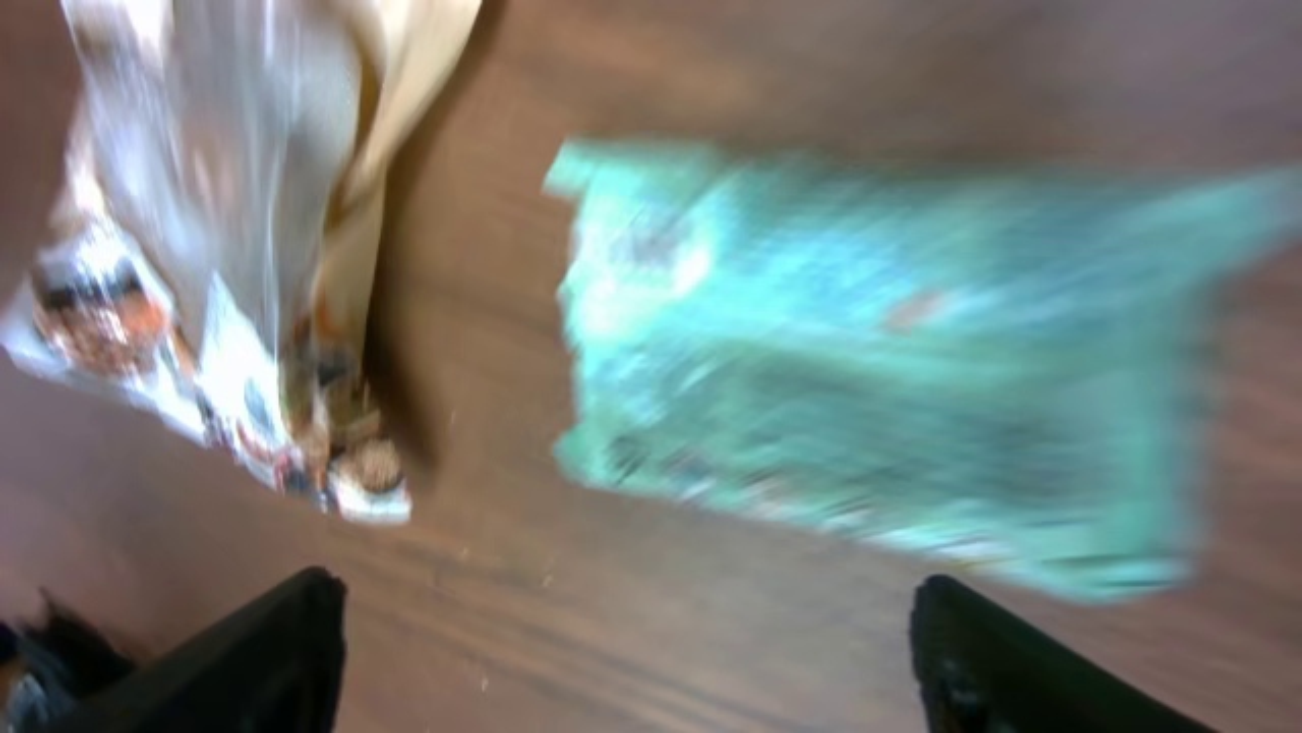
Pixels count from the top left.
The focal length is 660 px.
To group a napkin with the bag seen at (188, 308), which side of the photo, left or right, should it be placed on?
left
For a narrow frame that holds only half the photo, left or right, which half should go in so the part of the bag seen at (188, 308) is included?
left
